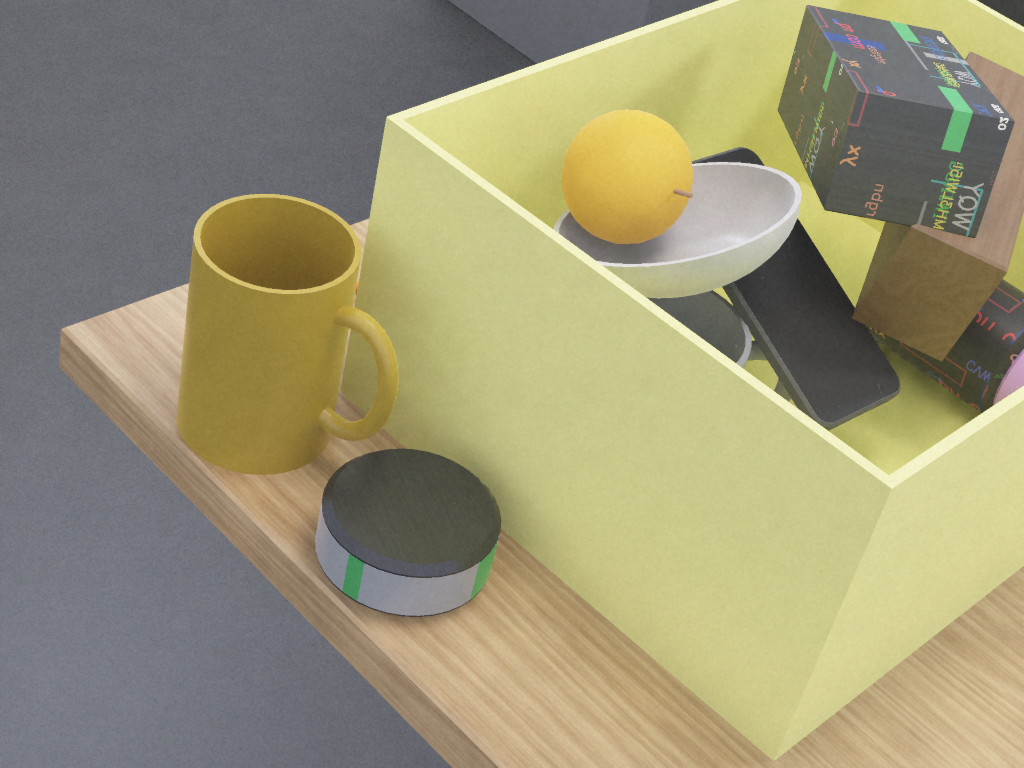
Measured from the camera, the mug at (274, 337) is 861 mm away.
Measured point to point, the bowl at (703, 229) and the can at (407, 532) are 218 mm apart.
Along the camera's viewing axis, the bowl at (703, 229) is 929 mm out.
